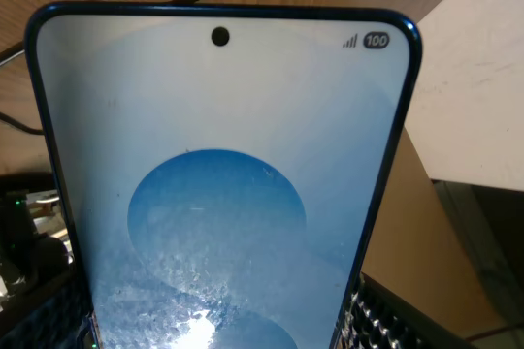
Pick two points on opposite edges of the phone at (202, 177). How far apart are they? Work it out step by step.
Actual span ≈ 7.5 cm
Edge pixels: (55, 174), (385, 181)
Apparent span = √((385 − 55)² + (181 − 174)²) = 330 px
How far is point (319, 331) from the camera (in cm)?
9.0
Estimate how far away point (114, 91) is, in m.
0.065
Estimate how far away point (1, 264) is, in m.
0.430
